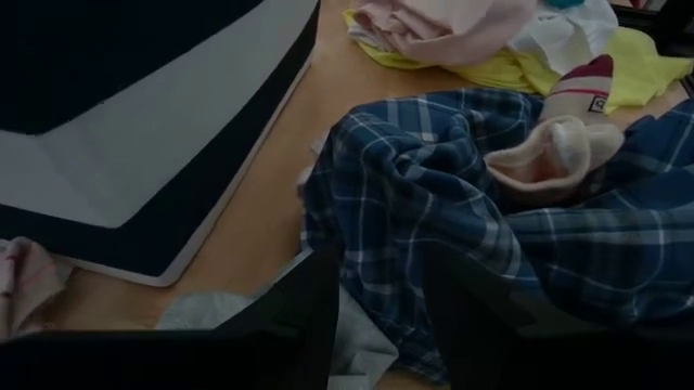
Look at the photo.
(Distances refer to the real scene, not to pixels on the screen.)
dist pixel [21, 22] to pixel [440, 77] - 425 mm
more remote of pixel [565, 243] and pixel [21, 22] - pixel [565, 243]
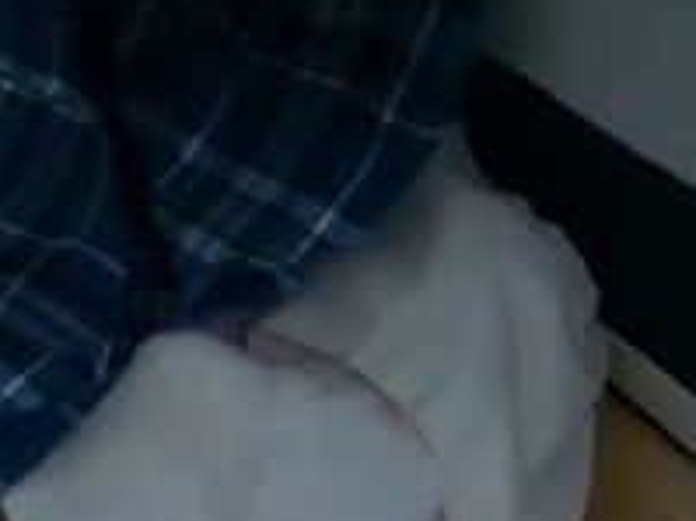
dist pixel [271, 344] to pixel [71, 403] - 50 mm
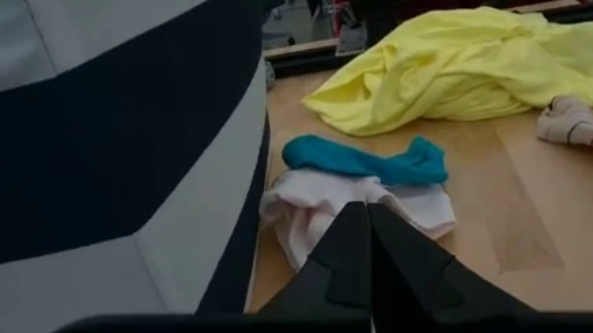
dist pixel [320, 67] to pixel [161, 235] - 597 mm
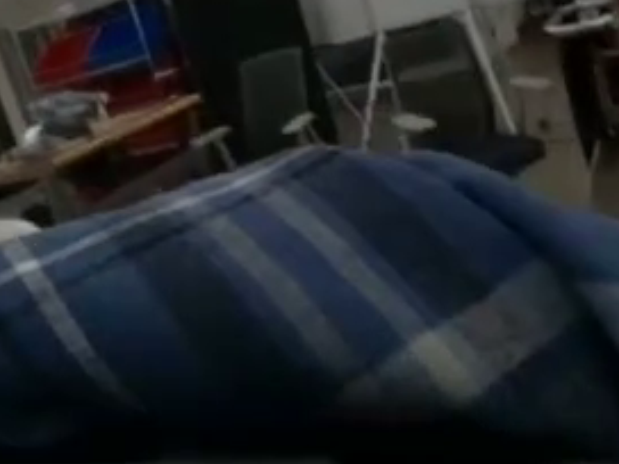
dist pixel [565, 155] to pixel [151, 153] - 1976 mm
